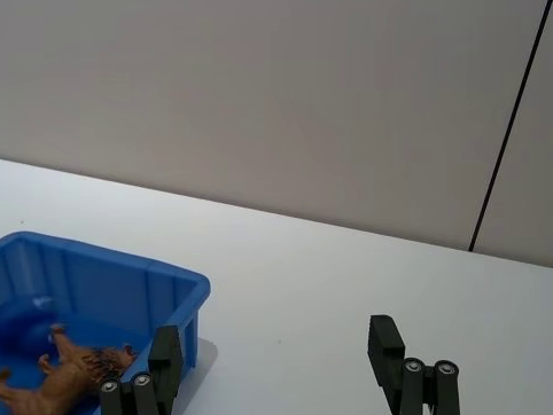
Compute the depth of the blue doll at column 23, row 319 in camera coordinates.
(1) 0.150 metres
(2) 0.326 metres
2

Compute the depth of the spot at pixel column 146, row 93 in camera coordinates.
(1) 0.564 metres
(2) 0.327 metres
1

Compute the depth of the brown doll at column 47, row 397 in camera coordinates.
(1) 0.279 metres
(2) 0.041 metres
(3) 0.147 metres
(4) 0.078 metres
1

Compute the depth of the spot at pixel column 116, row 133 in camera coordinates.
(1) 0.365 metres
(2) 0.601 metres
2

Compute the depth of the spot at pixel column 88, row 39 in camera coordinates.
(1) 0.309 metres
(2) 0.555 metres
2

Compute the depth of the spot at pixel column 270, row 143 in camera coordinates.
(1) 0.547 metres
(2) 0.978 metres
1

